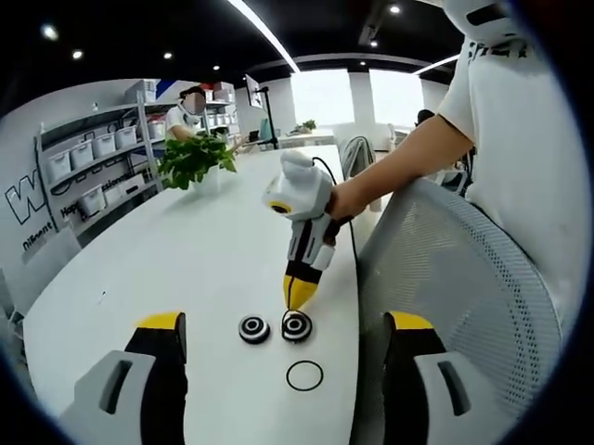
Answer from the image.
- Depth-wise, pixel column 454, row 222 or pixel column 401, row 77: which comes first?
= pixel column 454, row 222
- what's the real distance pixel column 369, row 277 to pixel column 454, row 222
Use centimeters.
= 17.9
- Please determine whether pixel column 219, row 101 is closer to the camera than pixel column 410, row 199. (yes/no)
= no
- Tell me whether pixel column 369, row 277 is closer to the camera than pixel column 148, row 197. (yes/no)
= yes
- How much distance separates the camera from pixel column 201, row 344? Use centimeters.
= 23.2
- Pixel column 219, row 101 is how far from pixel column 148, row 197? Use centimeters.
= 244.2
